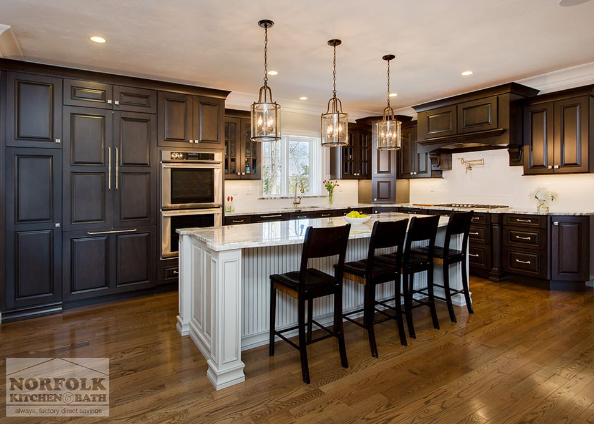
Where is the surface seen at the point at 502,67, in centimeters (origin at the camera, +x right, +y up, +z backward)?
(238, 168, -418)

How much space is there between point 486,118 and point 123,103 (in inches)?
178

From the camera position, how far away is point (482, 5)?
277cm

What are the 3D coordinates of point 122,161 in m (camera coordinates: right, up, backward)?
(-1.94, 0.57, -4.02)

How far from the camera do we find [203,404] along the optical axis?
211 centimetres

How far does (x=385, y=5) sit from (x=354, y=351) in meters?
2.65

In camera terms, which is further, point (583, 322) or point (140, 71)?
point (140, 71)

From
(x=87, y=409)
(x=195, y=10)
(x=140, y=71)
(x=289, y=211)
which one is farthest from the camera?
(x=289, y=211)

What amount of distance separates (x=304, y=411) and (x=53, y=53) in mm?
4009

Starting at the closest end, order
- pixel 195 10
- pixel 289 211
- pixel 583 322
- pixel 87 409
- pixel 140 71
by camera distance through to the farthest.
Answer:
pixel 87 409
pixel 195 10
pixel 583 322
pixel 140 71
pixel 289 211

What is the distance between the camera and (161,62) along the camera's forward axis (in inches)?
155

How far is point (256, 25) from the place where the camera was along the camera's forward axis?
10.1 ft

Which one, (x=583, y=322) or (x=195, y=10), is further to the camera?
(x=583, y=322)

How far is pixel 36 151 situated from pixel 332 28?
3078 mm

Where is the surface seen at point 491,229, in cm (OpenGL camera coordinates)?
(260, -23, -484)

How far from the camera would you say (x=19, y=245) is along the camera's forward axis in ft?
11.6

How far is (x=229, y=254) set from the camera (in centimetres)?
232

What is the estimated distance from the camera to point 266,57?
11.0ft

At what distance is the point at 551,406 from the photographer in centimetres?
208

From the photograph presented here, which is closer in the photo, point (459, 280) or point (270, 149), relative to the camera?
point (459, 280)

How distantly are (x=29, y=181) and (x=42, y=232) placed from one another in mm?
513

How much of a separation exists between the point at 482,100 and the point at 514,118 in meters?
0.47

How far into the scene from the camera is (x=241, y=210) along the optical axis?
5.58 meters
